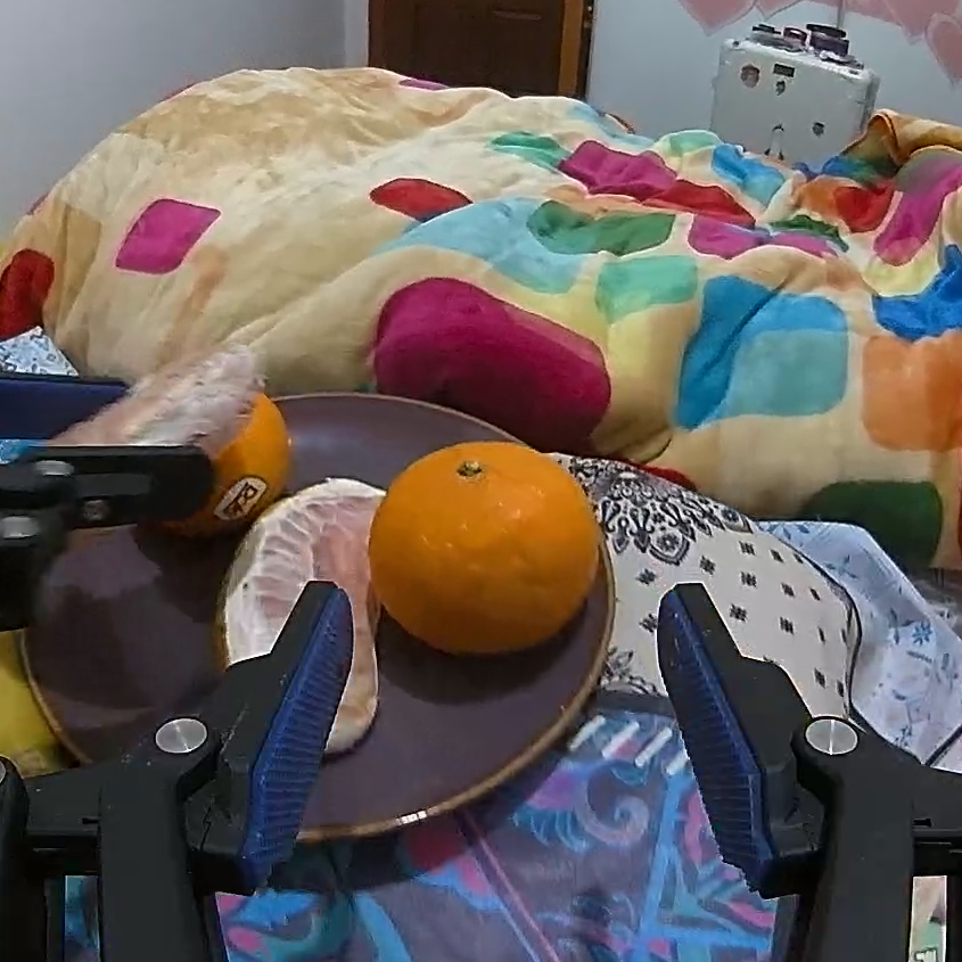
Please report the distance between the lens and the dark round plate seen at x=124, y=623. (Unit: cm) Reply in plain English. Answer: Along the camera's viewing axis, the dark round plate seen at x=124, y=623 is 20.4 cm out.
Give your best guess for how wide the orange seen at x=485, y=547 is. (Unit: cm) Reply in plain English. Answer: The real-world width of the orange seen at x=485, y=547 is close to 6.6 cm.
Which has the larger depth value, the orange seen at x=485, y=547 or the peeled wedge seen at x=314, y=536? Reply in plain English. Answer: Between the orange seen at x=485, y=547 and the peeled wedge seen at x=314, y=536, the one lying at greater depth is the peeled wedge.
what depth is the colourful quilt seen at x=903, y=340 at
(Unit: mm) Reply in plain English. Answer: The camera sees the colourful quilt seen at x=903, y=340 at a depth of 461 mm.
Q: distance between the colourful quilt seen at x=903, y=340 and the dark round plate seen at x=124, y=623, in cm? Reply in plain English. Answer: The Euclidean distance from the colourful quilt seen at x=903, y=340 to the dark round plate seen at x=124, y=623 measures 51.4 cm.
